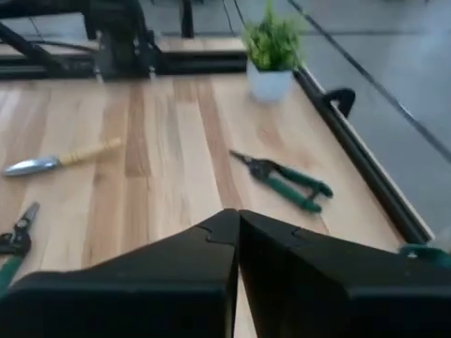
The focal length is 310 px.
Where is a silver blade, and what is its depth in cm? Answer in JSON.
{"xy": [34, 165], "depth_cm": 43.3}
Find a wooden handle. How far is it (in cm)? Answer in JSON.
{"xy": [84, 154], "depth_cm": 45.3}
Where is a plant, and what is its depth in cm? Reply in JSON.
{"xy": [270, 38], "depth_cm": 49.8}
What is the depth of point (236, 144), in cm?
50.6
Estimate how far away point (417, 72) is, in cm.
247.8
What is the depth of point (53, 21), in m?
0.799
